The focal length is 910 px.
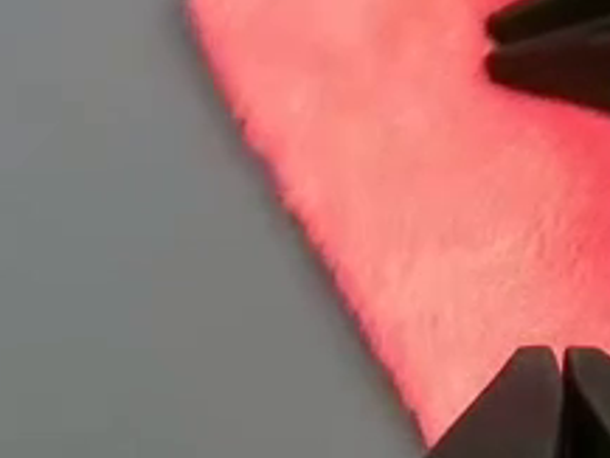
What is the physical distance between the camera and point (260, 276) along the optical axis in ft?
0.831

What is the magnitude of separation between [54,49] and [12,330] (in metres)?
0.072

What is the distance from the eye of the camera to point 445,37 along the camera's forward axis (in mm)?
296

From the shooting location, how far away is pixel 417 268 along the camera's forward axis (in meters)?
0.272

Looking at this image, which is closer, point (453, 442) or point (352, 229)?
point (453, 442)

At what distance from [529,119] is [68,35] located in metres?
0.146

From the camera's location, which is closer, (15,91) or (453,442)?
(453,442)

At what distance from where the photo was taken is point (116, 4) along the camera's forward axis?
255 mm

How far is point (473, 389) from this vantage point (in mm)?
270

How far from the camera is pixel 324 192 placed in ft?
0.874

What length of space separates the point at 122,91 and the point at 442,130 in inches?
3.84

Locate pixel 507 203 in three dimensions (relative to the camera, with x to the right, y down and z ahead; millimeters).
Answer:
(66, -8, 291)

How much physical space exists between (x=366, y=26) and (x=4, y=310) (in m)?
0.133

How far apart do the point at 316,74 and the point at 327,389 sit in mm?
92

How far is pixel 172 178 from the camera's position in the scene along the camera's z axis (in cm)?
25.0

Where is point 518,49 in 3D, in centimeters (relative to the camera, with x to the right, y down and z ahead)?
(6.9, -5.8, 28.7)

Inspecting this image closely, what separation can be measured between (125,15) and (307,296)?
3.54 inches

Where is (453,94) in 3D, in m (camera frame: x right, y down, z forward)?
(0.049, -0.044, 0.292)

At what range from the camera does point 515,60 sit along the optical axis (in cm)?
28.7

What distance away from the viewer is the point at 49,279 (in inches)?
9.12
